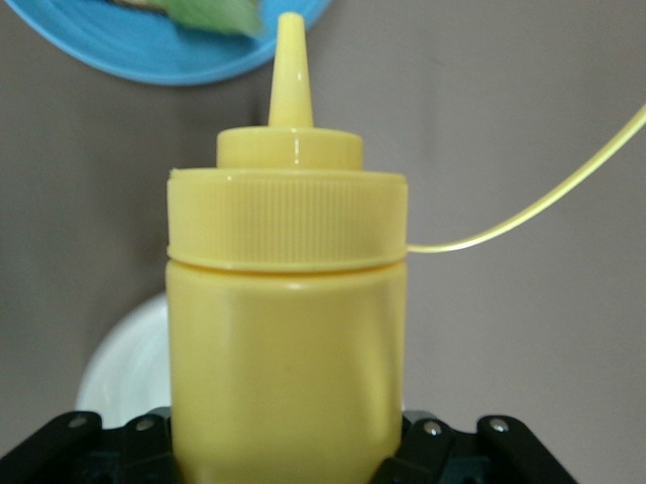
Q: Any blue plate in view?
A: Yes.
Q: Find the distance between the spot at pixel column 332, row 195 and the camera.
A: About 2.8 inches.
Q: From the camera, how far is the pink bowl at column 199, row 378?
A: I'd need a view that shows the pink bowl, and this one doesn't.
Q: At which pixel can you see a yellow tether, and how far away, in inches?
A: column 532, row 211, 10.2 inches
Q: What's the distance to the spot at pixel column 497, row 46 from the camera position?
A: 9.4 inches or so.
Q: Where in the image do you see a bottle, and how far from the camera (in inches)?
A: column 288, row 323, 2.8 inches
